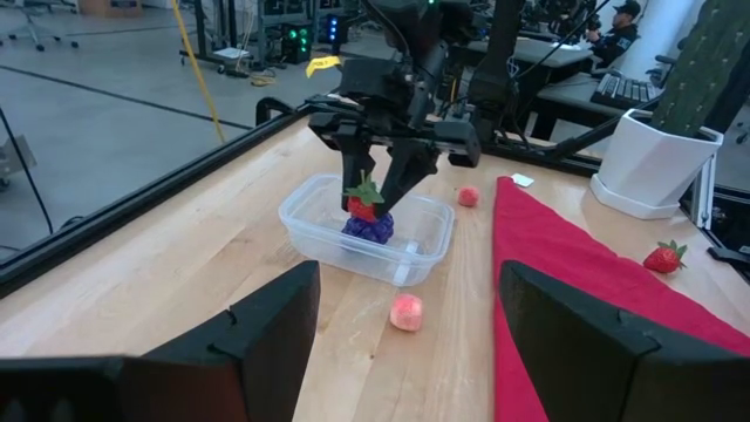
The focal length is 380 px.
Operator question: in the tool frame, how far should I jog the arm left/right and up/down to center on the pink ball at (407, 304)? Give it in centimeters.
Move 1.4 centimeters right and 12.9 centimeters down.

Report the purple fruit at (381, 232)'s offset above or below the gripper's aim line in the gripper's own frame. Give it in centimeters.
It's 10.0 centimeters down.

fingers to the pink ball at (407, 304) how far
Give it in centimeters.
Estimated at 22.6 centimeters.

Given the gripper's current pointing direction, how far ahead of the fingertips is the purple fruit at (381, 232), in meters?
0.276 meters along the approach axis.

